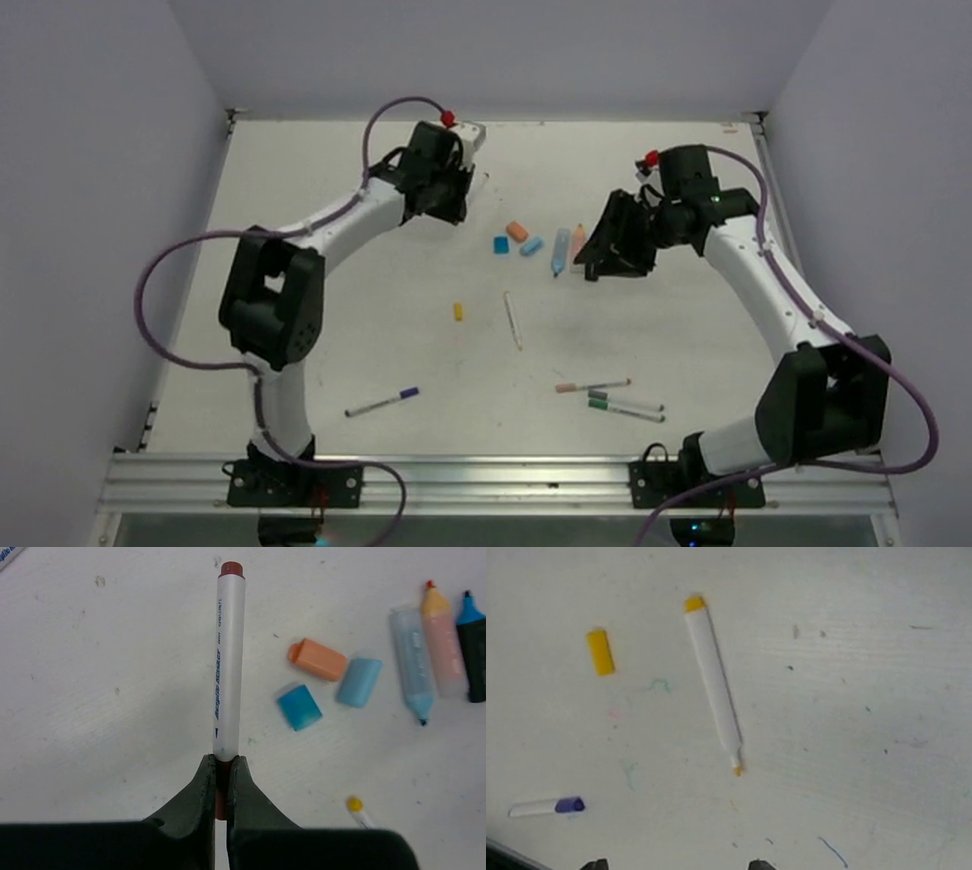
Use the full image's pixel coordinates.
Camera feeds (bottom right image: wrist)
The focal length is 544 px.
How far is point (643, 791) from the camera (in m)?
0.421
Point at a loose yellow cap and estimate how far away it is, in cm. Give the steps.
Location: (599, 649)
Edges: (594, 630), (606, 674)
Span in the image = √((606 - 594)² + (674 - 630)²) = 46 px
True span ≈ 3.2 cm
Distance from the camera = focal length × true span / span in the image = 544 × 3.2 / 46 = 37.8 cm
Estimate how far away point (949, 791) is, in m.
0.266
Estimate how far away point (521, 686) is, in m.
0.468
